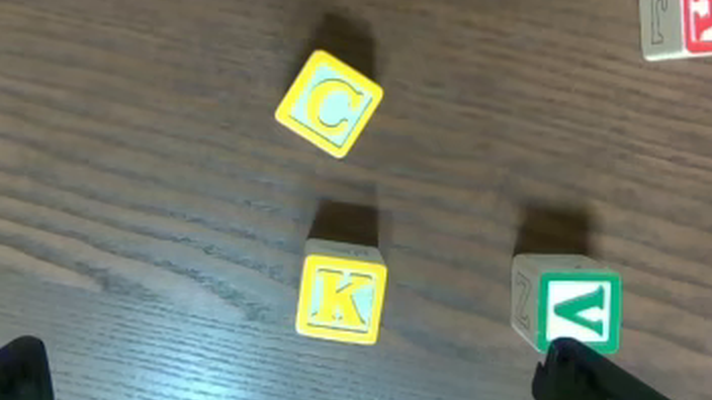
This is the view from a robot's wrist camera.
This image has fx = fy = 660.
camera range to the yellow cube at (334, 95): 9.3 in
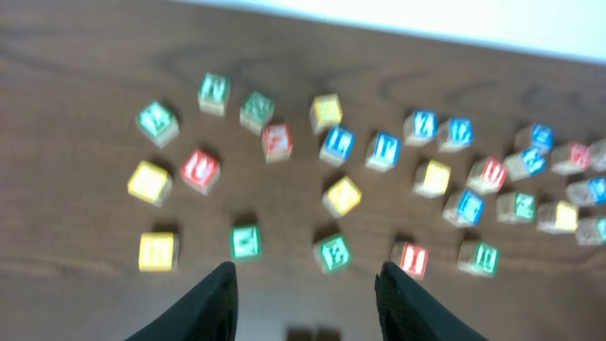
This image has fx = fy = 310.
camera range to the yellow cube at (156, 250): 11.8 in
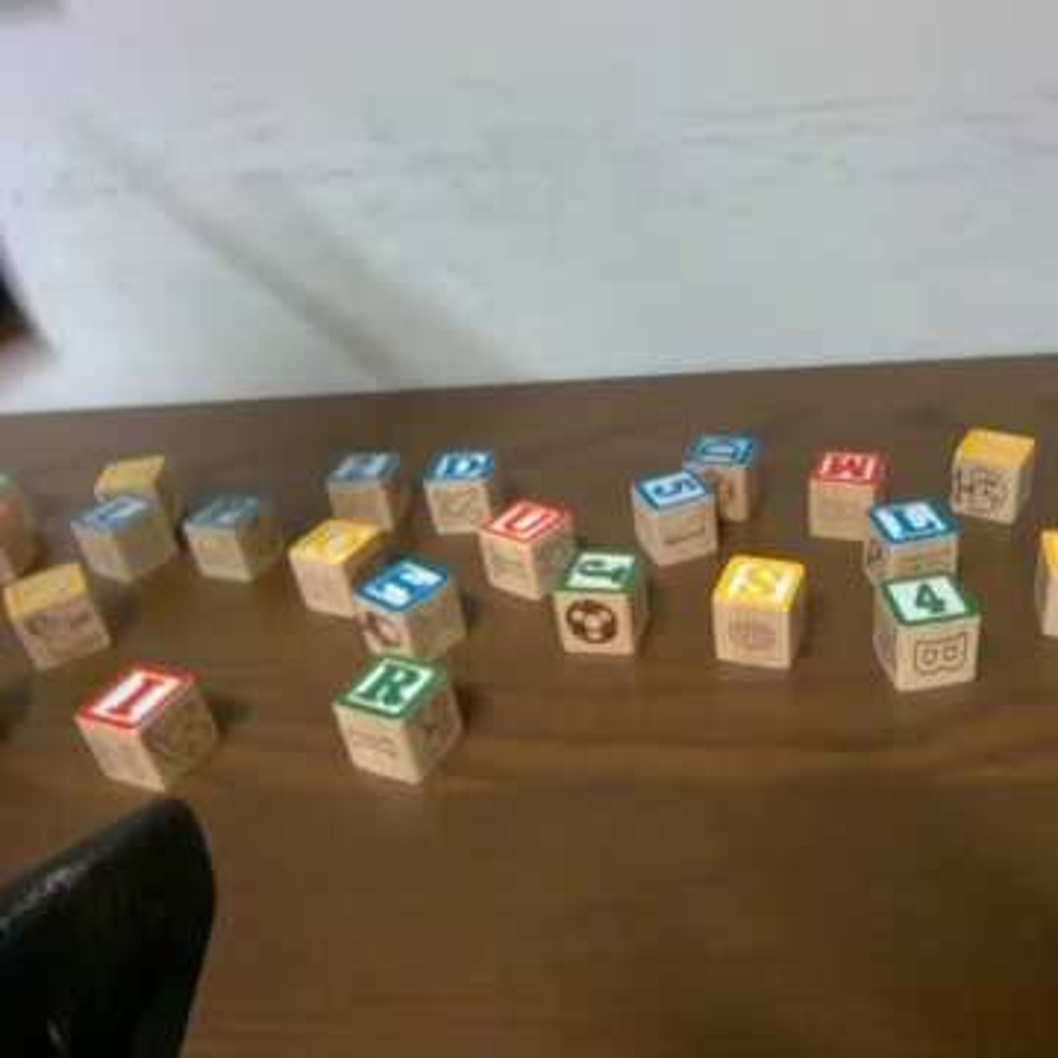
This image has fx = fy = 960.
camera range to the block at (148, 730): 12.9 in
